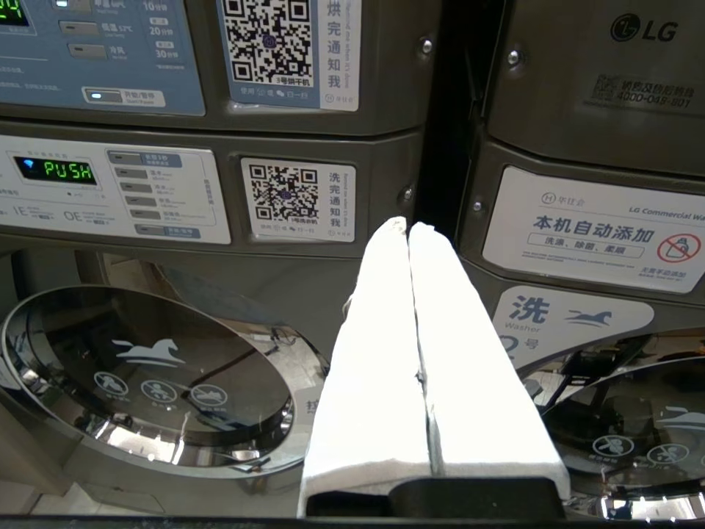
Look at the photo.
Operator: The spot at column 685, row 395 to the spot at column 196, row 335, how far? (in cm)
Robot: 61.8 centimetres
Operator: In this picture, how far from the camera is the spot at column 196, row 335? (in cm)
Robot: 62.5 centimetres
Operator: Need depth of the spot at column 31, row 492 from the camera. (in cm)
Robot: 112.1 centimetres
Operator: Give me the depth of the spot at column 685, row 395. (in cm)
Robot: 57.9 centimetres
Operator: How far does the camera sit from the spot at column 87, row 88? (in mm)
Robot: 374 millimetres
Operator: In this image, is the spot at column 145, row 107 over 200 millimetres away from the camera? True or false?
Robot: true
